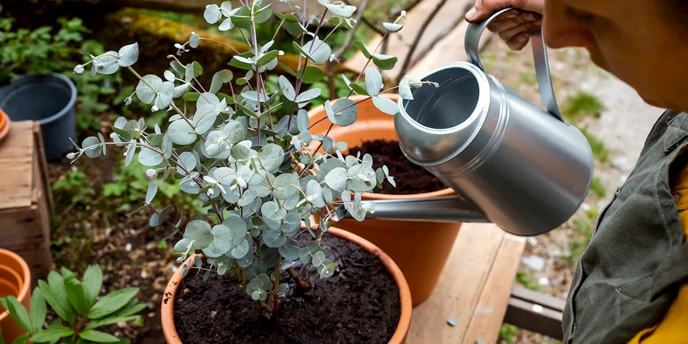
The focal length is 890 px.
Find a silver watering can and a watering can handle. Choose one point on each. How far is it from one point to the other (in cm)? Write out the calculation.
Silver watering can: at (492, 149), depth ≈ 81.9 cm
Watering can handle: at (537, 54), depth ≈ 88.1 cm
Gap in the image plane ≈ 11.0 cm
Depth gap = 88.1 - 81.9 = 6.2 cm
Distance = √(gap in the image plane² + depth gap²) = √(11.0² + 6.2²) = 12.6 cm
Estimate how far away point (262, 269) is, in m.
0.779
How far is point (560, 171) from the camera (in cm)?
84.7
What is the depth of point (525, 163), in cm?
83.5
